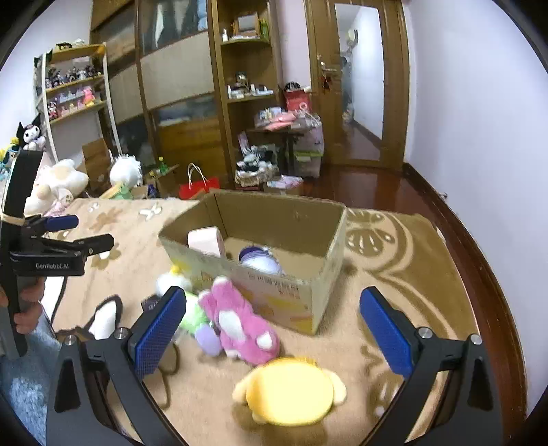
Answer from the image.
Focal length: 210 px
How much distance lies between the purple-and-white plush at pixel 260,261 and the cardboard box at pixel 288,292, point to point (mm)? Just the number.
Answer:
97
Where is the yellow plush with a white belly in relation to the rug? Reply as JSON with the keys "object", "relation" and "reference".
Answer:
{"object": "yellow plush", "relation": "on", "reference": "rug"}
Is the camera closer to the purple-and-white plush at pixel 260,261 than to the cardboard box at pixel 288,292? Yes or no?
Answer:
No.
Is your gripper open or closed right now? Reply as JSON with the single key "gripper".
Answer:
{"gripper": "open"}
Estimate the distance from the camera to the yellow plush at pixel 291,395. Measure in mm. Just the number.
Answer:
155
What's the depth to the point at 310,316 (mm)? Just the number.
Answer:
217
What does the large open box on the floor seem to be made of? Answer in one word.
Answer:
cardboard
